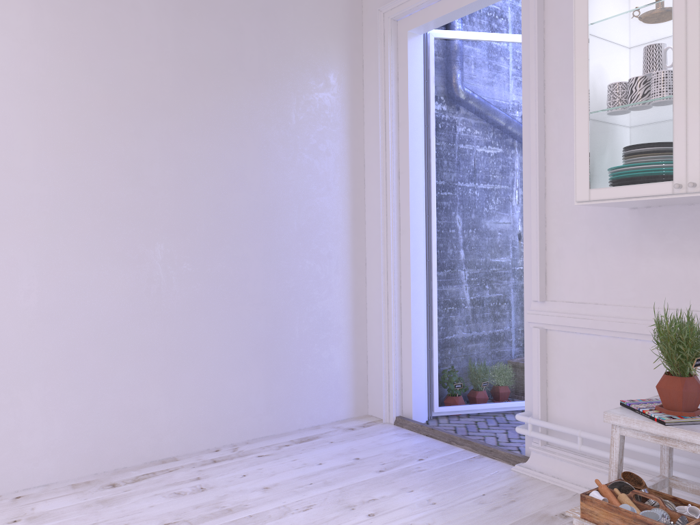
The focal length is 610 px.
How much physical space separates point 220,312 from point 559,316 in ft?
5.80

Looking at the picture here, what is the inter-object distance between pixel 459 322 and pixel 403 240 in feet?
2.13

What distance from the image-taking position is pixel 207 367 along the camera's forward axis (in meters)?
3.30

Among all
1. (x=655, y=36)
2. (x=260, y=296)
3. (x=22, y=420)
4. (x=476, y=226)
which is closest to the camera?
(x=655, y=36)

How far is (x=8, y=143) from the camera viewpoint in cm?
273

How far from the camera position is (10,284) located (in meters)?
2.74

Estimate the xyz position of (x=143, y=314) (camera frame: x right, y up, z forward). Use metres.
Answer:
(-1.06, -0.27, 3.09)

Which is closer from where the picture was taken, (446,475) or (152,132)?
(446,475)

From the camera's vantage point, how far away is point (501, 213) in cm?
389

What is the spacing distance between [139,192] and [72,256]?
45cm

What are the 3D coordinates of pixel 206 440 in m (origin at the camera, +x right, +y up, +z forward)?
(-0.78, -0.97, 3.30)

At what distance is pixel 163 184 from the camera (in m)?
3.15

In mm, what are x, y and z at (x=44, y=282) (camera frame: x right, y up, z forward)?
(-1420, -94, 2821)

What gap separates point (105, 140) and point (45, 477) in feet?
5.33

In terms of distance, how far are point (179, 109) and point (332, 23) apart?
3.92 ft

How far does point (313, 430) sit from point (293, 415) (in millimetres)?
150

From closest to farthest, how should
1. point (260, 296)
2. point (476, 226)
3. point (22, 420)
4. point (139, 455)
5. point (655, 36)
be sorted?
point (655, 36)
point (22, 420)
point (139, 455)
point (260, 296)
point (476, 226)

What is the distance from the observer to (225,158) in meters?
3.36

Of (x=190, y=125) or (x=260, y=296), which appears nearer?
(x=190, y=125)

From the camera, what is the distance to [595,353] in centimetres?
265

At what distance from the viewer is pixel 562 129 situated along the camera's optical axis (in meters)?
2.75

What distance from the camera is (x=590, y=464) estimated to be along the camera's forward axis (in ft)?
8.76
